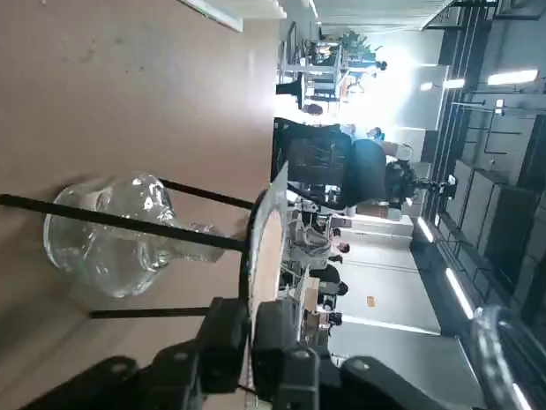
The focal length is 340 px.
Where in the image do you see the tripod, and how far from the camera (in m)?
[123, 220], 0.172 m

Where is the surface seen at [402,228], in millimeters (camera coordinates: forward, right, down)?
(6581, 2514, 462)

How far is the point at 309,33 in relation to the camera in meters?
6.09

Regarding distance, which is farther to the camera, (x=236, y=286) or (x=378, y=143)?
(x=378, y=143)

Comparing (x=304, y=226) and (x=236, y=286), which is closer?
(x=236, y=286)

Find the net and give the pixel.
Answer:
[265,249]

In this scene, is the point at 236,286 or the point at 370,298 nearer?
the point at 236,286

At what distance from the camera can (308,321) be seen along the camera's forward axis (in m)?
2.94

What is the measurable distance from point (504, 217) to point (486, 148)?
1439 millimetres

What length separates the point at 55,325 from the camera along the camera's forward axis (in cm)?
21.4

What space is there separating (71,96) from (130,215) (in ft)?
0.27

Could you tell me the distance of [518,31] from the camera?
5293mm

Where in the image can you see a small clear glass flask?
(114, 249)

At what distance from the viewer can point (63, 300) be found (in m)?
0.22

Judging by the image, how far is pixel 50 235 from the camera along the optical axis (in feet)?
0.65

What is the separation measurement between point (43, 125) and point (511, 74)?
6.36m

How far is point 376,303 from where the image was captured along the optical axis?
601.8cm

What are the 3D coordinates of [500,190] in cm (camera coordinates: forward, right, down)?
(484.0, 327.0, -20.3)

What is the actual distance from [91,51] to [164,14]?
0.10 meters

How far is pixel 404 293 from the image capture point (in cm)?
606.9
